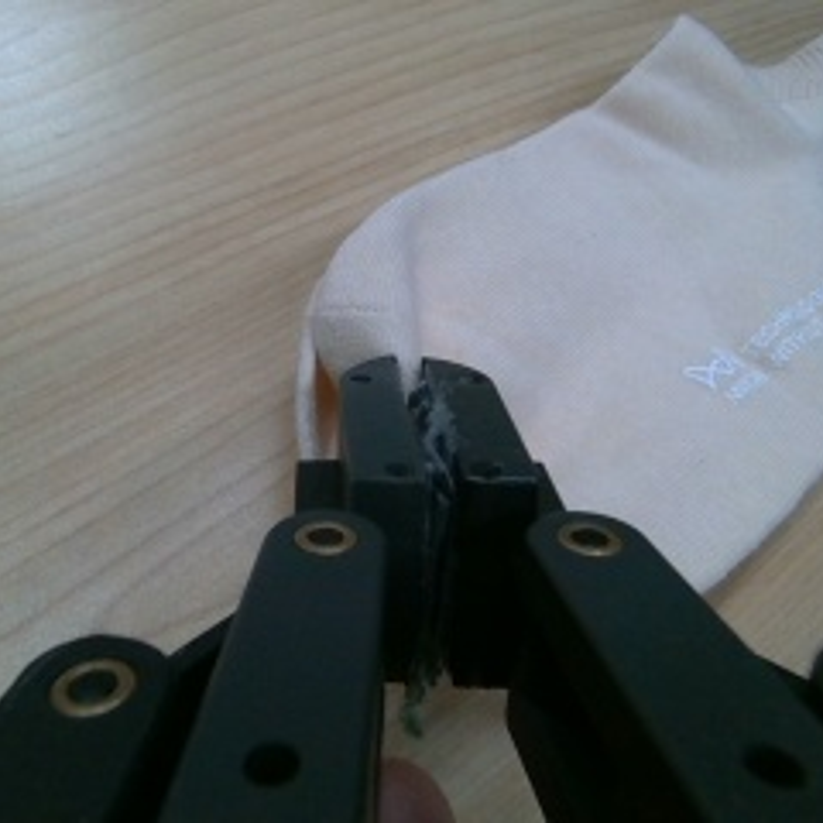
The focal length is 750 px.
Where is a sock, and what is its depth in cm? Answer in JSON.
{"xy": [697, 265], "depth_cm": 14.9}
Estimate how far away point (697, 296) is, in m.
0.144
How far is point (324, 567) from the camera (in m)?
0.069
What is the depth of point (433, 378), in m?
0.101
